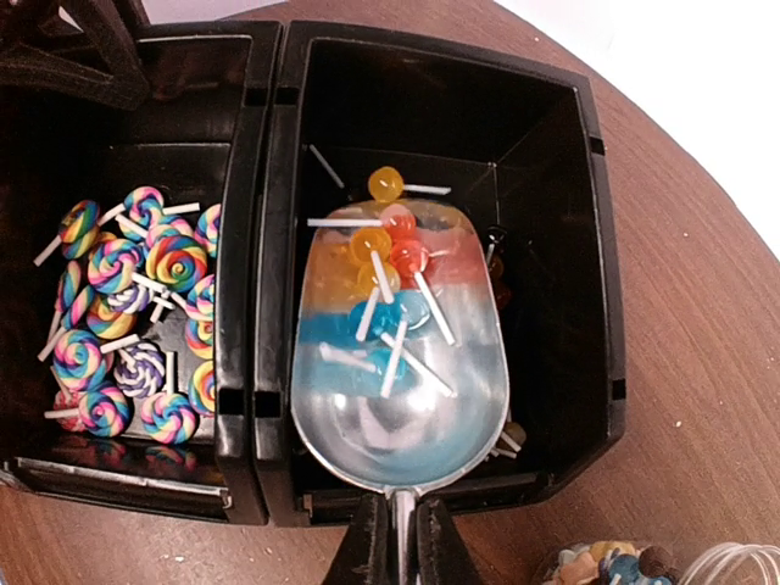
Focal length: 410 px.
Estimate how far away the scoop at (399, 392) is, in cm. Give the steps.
Physical size ≈ 5.7 cm
Opposite edges: (293, 412), (506, 372)
Size in the image = √((506 - 293)² + (412 - 372)²) = 217 px
Distance = focal length × physical size / size in the image = 410 × 5.7 / 217 = 10.8 cm
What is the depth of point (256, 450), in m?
0.099
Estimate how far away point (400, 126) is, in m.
0.171
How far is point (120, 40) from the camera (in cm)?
9.9
